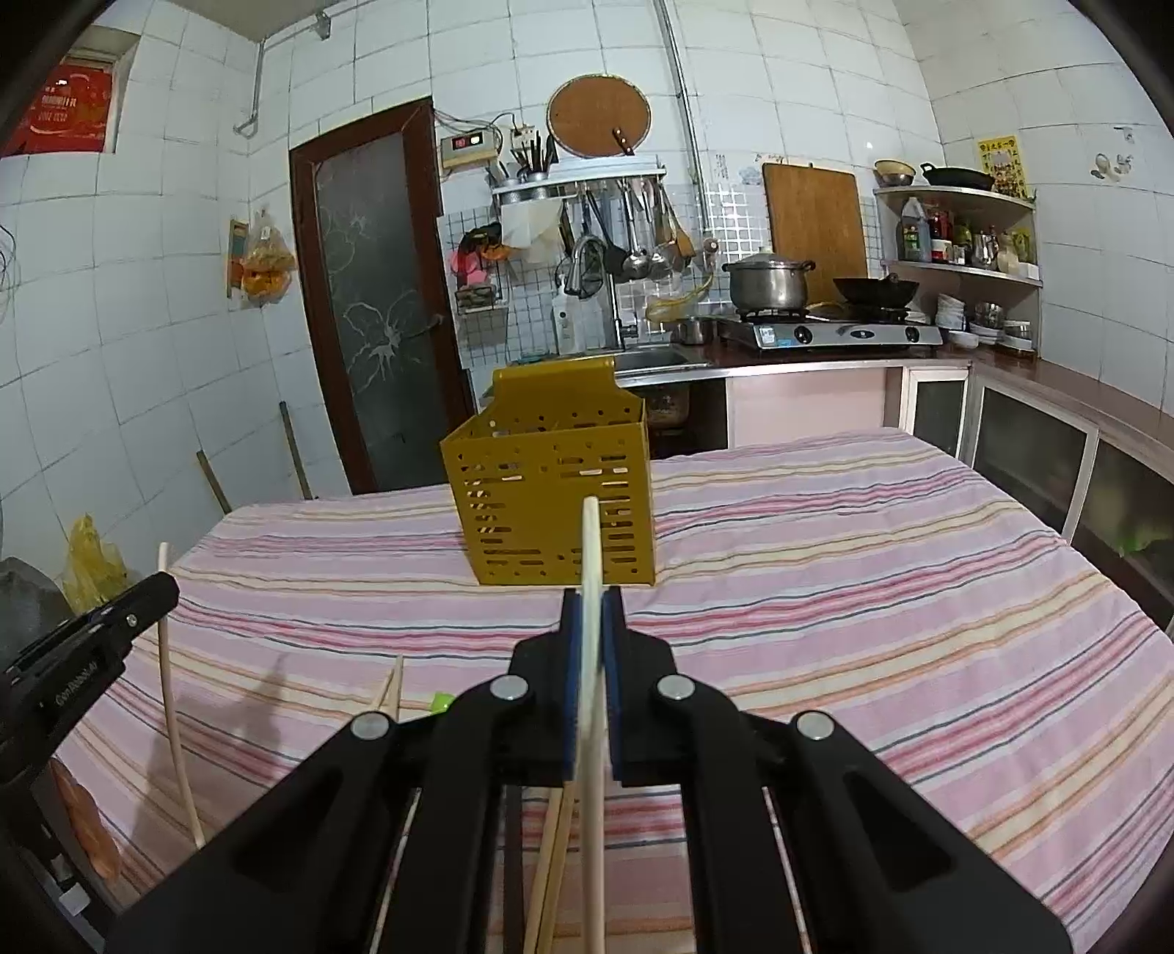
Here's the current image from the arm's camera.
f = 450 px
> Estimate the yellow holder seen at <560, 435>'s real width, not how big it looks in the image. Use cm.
roughly 15.0 cm
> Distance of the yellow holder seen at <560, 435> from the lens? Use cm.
Close to 31.1 cm.
